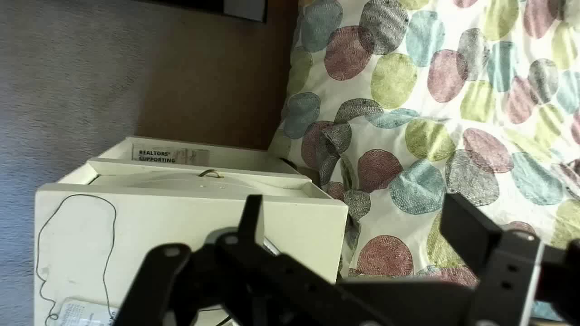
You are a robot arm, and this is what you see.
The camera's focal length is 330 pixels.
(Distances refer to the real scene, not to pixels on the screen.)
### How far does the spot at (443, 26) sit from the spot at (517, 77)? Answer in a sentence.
Taking depth into account, the spot at (517, 77) and the spot at (443, 26) are 29.4 cm apart.

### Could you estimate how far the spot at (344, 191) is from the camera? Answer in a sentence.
Looking through the camera, the spot at (344, 191) is about 81.3 cm away.

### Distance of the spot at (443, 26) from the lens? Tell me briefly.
The depth of the spot at (443, 26) is 88.1 cm.

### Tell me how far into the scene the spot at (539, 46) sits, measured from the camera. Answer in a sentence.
The distance from the camera to the spot at (539, 46) is 97.5 cm.

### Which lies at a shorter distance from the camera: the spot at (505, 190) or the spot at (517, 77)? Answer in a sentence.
Looking at the spot at (505, 190) and the spot at (517, 77), the camera sits closer to the spot at (505, 190).

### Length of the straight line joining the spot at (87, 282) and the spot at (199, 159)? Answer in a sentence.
A string stretched from the spot at (87, 282) to the spot at (199, 159) would measure 63.9 cm.

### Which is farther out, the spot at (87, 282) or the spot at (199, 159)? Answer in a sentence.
Between the spot at (87, 282) and the spot at (199, 159), the object deeper in the scene is the spot at (199, 159).

